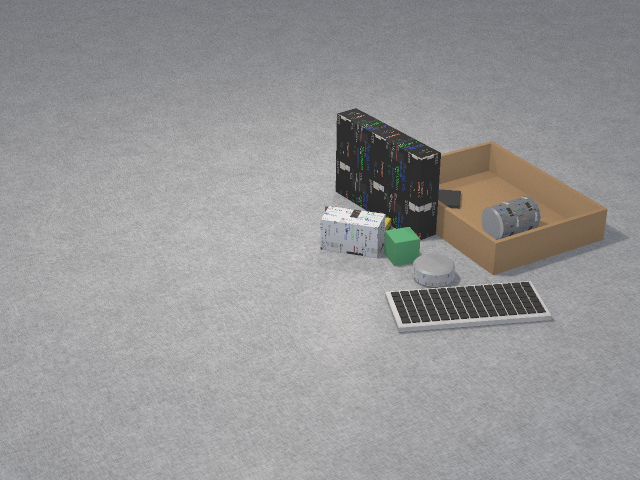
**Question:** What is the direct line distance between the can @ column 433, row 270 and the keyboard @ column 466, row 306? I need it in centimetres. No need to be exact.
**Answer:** About 12 centimeters.

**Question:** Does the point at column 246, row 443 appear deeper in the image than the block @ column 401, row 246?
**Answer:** No.

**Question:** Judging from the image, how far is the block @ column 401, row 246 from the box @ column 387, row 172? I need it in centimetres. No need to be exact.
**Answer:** I'd say 20 centimeters.

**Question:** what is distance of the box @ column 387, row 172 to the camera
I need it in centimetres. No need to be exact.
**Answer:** 264 centimeters, roughly.

